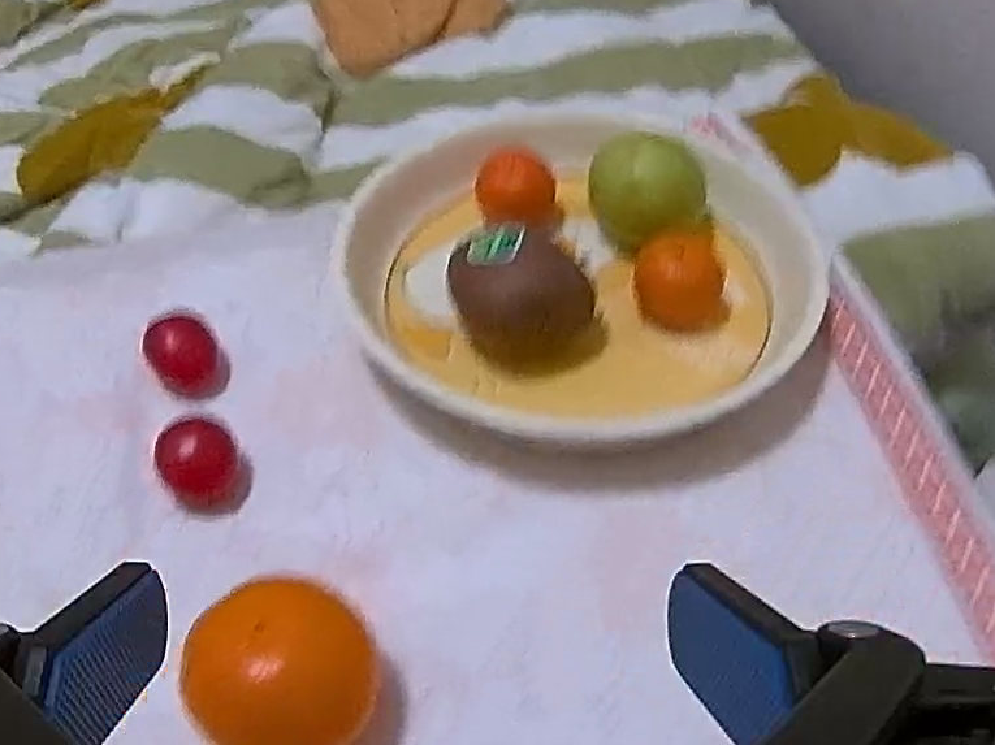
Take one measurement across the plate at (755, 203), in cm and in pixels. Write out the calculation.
True size ≈ 19.7 cm
Edges: (336, 280), (827, 280)
Size in the image = 827 - 336 = 491 px
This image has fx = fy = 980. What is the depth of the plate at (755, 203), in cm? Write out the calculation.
Distance from the camera = focal length · true size / size in the image = 980 · 19.7 / 491 = 39.3 cm
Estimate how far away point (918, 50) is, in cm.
92.7
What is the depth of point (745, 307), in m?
0.393
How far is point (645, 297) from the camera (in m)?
0.383
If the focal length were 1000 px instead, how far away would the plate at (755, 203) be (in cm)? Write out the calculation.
Distance from the camera = focal length · true size / size in the image = 1000 · 19.7 / 491 = 40.1 cm
